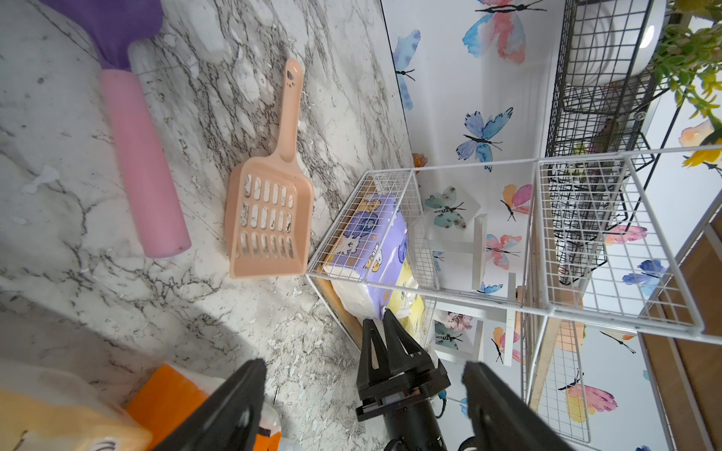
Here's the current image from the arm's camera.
<question>How far laterally do the gripper fingers have to travel to be aligned with the peach slotted scoop?</question>
<answer>3.7 inches to the left</answer>
